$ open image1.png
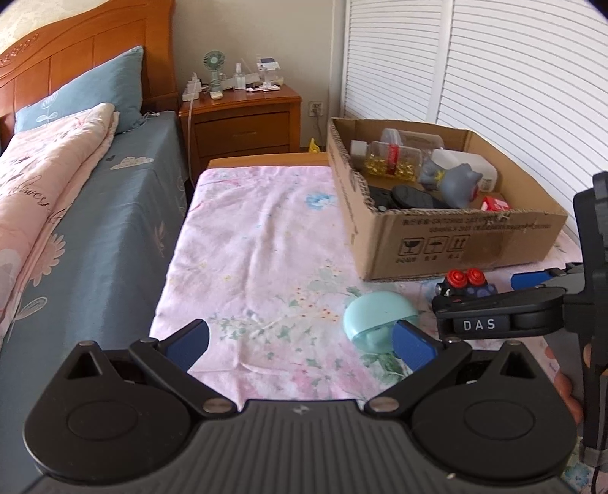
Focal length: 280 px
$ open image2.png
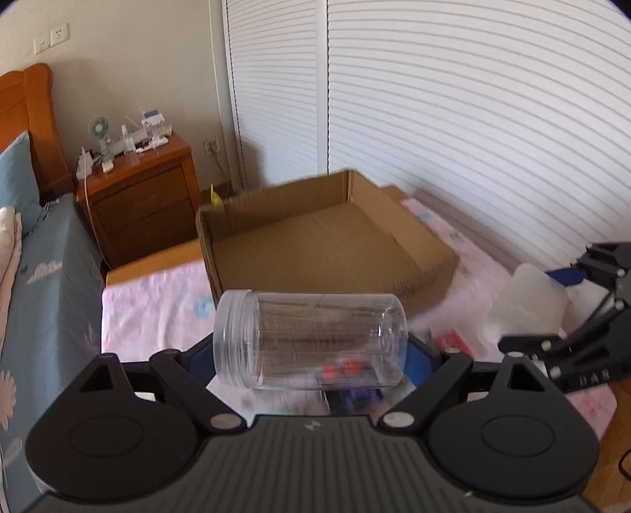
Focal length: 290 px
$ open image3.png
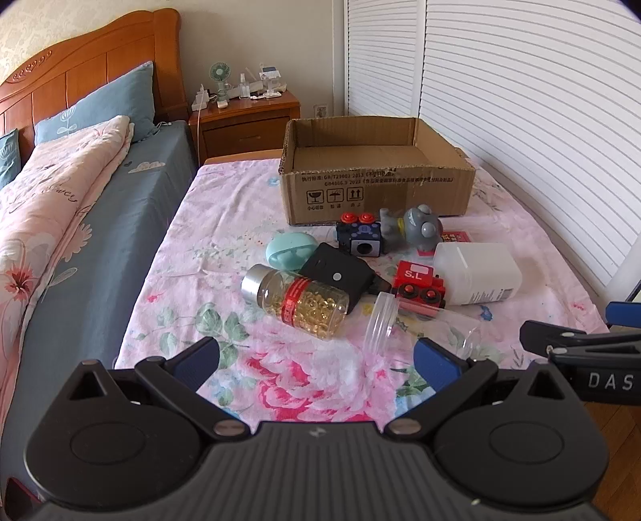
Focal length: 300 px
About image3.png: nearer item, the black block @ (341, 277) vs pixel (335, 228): the black block @ (341, 277)
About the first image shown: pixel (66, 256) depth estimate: 38.0 cm
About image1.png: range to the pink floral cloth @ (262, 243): 28.0 cm
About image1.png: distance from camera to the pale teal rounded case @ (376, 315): 19.6 cm
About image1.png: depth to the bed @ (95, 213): 47.3 cm
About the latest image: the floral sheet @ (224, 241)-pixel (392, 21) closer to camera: the floral sheet @ (224, 241)
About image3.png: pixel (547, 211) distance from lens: 46.4 cm
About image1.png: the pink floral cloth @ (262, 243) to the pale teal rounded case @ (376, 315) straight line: 13.7 cm
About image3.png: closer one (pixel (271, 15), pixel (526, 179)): pixel (526, 179)
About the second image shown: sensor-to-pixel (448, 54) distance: 38.9 cm
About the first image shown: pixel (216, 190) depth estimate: 35.0 cm
